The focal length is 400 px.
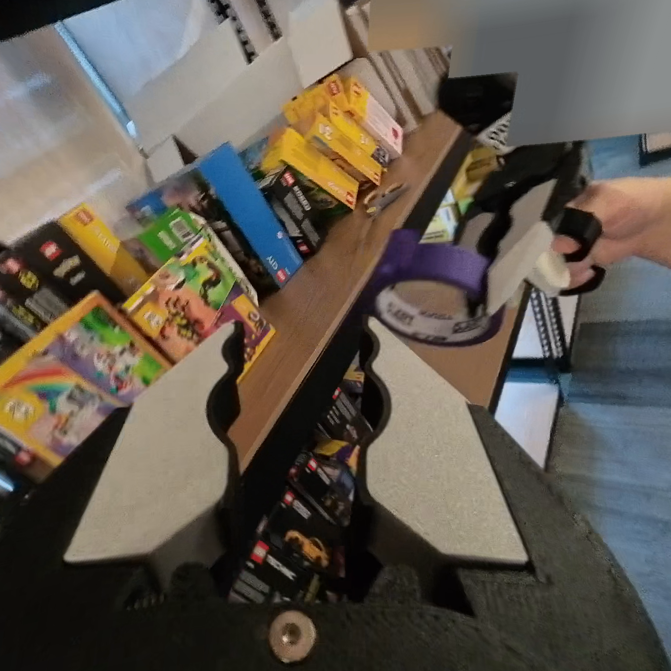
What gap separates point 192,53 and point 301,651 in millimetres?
1000

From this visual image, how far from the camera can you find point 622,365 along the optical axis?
1634 millimetres

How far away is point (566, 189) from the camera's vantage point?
261mm

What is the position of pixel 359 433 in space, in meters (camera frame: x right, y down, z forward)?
(0.049, 0.231, 0.916)

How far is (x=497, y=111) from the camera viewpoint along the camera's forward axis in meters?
0.306

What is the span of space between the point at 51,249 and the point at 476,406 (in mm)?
630

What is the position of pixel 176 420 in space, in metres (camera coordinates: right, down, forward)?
(-0.036, 0.020, 0.086)

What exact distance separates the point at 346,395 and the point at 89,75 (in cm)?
91.0

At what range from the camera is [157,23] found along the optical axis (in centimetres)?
101.5

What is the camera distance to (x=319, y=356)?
1.588 ft

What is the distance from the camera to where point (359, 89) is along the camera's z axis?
781mm

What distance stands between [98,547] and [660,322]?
2.112 m

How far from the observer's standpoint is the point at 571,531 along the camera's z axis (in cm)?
6.8

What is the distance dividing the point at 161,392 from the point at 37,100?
3.365ft

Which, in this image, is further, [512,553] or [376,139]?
[376,139]

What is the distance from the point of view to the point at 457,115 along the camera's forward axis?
0.314 metres

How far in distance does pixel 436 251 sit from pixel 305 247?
1.572ft

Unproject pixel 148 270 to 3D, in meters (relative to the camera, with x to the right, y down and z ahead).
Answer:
(-0.315, -0.104, 0.648)

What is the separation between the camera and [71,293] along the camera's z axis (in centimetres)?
54.9
